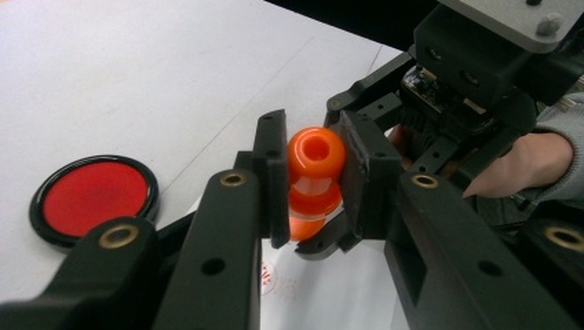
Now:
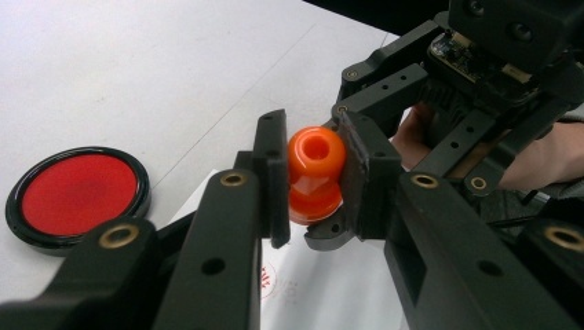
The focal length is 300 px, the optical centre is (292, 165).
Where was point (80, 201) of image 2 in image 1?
[96, 205]
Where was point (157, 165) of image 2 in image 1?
[165, 172]
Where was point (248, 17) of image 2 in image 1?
[249, 30]
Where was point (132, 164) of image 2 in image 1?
[143, 171]
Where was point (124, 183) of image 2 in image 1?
[136, 189]
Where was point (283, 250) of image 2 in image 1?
[282, 250]
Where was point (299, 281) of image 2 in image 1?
[297, 279]
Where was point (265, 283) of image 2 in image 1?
[266, 281]
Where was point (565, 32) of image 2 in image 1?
moved
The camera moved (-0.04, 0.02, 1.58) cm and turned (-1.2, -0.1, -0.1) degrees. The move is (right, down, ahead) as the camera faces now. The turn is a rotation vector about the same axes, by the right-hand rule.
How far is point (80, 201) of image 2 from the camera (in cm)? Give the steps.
Same point in image 1: (96, 205)
Lens distortion: small
With the camera's turn undone = (96, 205) rotated by (1.2, 0.1, 0.1) degrees = (97, 198)
Shift in x = 97 - 80 = 17 px
Pixels from centre = 97 - 292 = -195 px
Depth = (focal length * move right - pixels from centre * move ahead) / shift = (300 * (-0.04) - (-195) * 1.58) / 17 = (-12 - (-308.1)) / 17 = 296.1 / 17 = 17.4 cm
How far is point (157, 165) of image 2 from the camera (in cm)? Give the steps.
Same point in image 1: (165, 172)
Lens distortion: small
With the camera's turn undone = (165, 172) rotated by (1.2, 0.1, 0.1) degrees = (166, 165)
Shift in x = 166 - 157 = 9 px, too small to triangulate
Depth: about 20.5 cm
